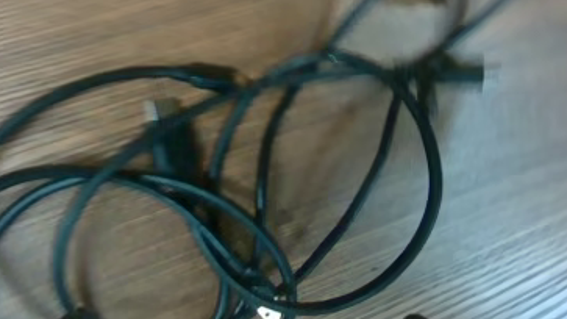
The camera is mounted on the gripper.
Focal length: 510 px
In terms of distance to the camera, between the spot at pixel (52,86) and the spot at pixel (327,247) the larger belongs to the spot at pixel (327,247).
In terms of distance to the camera, between the spot at pixel (472,235) and the spot at pixel (124,132) the larger belongs to the spot at pixel (472,235).
In terms of distance to the camera, between the spot at pixel (302,93) and the spot at pixel (3,207) the larger belongs to the spot at pixel (302,93).
The spot at pixel (99,129) is at a depth of 0.227 m.
